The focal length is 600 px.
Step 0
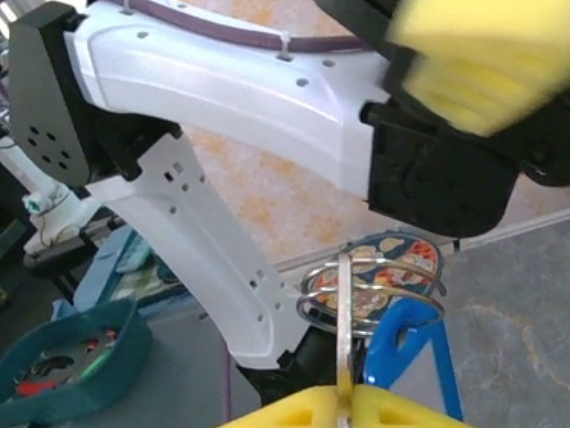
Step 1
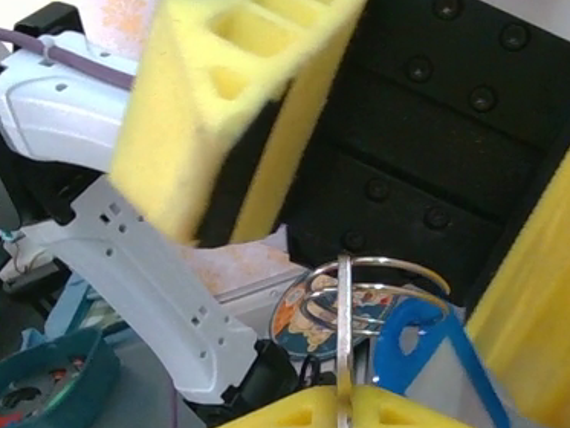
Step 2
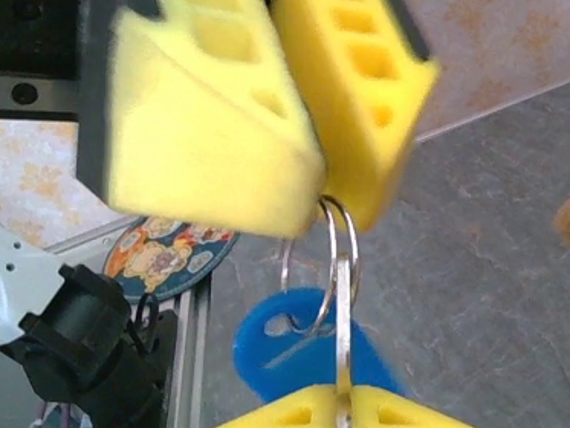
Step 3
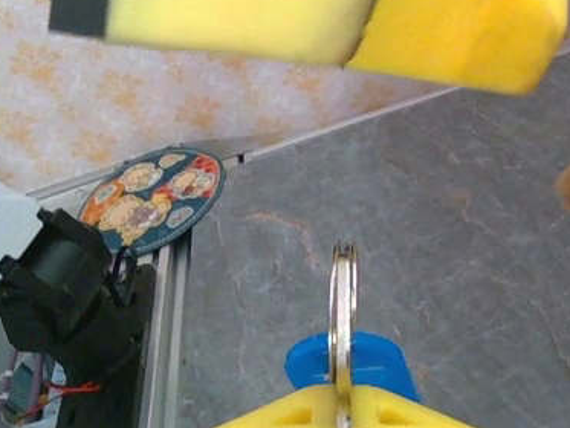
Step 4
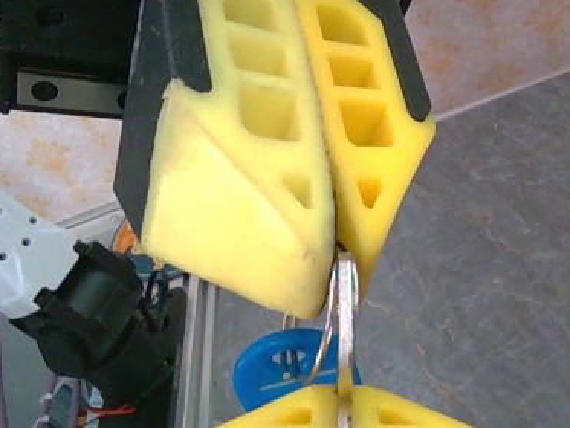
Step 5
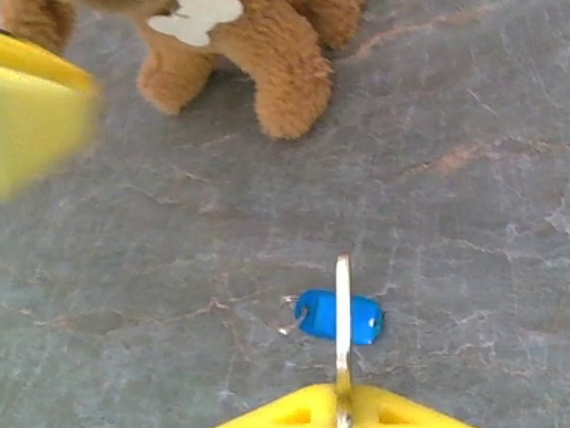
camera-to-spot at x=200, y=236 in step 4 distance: 0.100 metres
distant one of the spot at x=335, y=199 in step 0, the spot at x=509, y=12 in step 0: the spot at x=335, y=199 in step 0
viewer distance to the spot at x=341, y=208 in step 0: 0.813 metres
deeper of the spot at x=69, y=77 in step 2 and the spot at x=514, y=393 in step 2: the spot at x=514, y=393 in step 2
